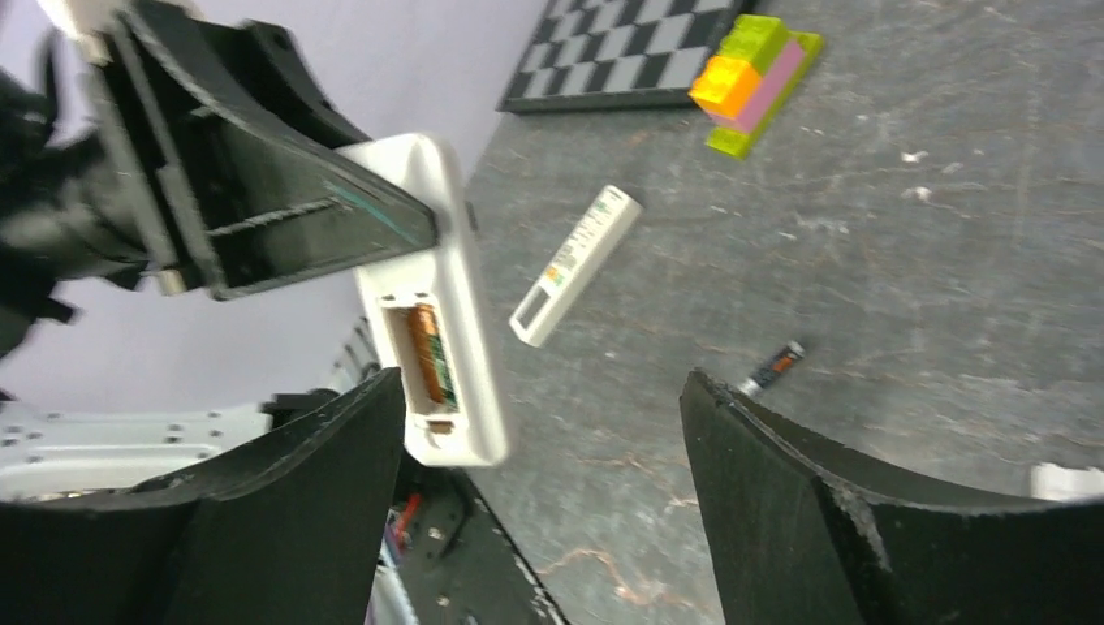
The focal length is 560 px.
What would the white remote at x=599, y=231 measure tip to tip in cm? Just the number.
14.9
The white remote at x=599, y=231 or the chessboard: which one is nearer the camera?
white remote
For this image, determine the depth of the battery at x=788, y=357. [cm] Just the number.
31.7
